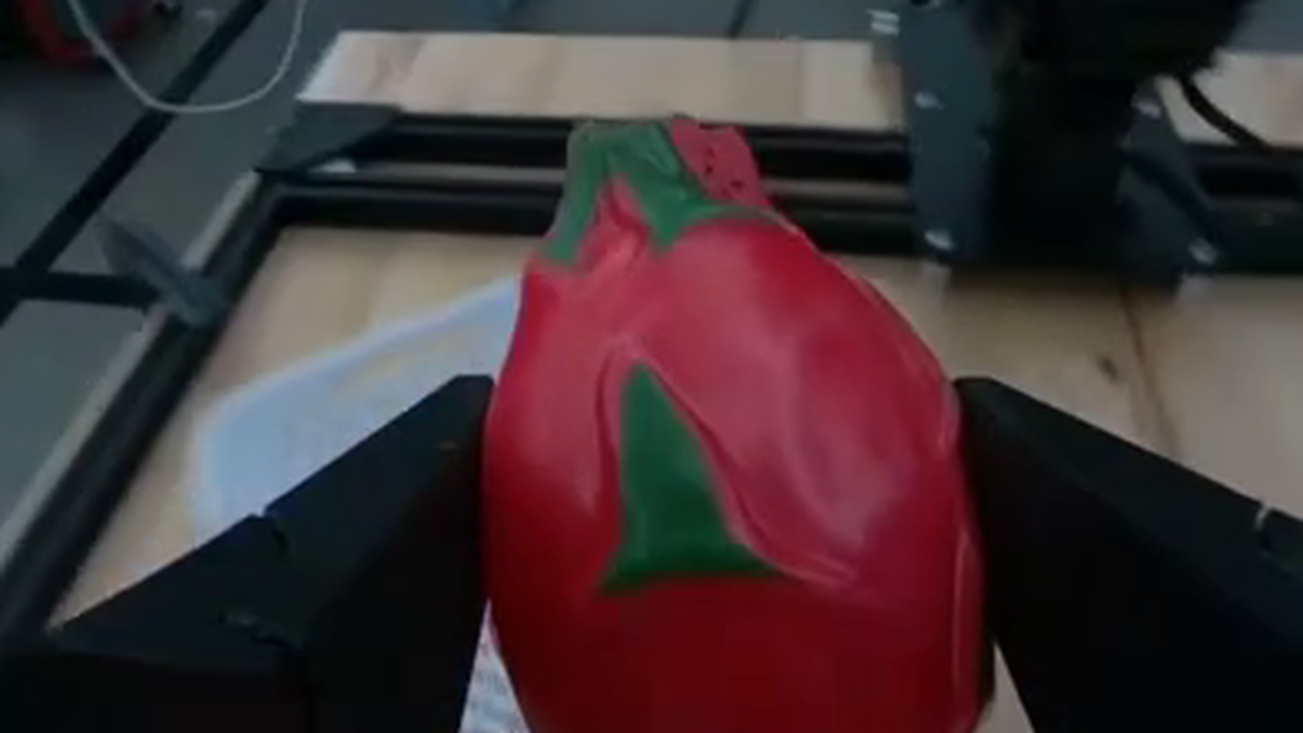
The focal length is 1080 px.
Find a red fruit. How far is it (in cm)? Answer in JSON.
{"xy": [727, 512], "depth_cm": 8.2}
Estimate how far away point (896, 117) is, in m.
0.561
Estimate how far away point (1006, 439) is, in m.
0.093
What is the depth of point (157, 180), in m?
1.986
